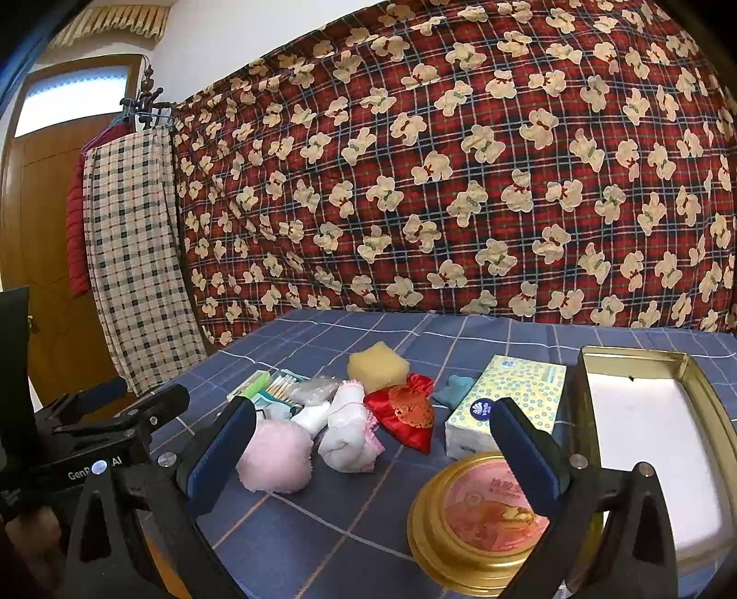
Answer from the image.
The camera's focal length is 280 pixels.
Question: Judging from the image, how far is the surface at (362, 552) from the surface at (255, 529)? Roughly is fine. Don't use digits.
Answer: ninety-six millimetres

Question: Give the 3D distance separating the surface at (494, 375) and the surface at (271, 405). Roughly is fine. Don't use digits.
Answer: two hundred forty-six millimetres

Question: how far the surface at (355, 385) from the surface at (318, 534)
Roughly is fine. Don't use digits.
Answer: one hundred fifty-eight millimetres

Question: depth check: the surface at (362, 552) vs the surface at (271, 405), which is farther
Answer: the surface at (271, 405)

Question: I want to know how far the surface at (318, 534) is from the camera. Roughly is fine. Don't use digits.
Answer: one hundred seventy-six millimetres

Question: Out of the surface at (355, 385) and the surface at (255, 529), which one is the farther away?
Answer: the surface at (355, 385)

